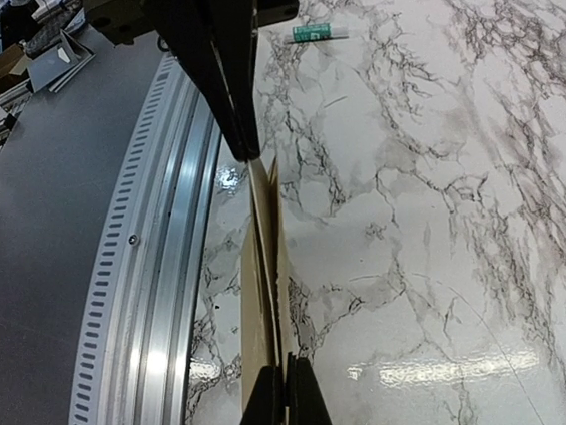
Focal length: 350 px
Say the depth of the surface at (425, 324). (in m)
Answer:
0.23 metres
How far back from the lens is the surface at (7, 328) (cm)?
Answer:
31 centimetres
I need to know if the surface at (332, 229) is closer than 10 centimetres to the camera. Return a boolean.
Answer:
false
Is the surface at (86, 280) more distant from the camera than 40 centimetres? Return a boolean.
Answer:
false
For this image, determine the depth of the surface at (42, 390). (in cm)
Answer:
27 centimetres
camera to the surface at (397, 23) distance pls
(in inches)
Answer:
15 inches
